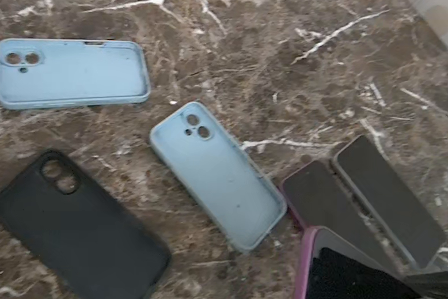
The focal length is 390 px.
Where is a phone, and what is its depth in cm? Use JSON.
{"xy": [52, 207], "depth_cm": 33.5}
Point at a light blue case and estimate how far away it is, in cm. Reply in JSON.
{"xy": [209, 163], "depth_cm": 40.6}
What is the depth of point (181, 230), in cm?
36.3
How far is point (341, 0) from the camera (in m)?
0.649
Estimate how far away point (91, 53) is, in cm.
43.0
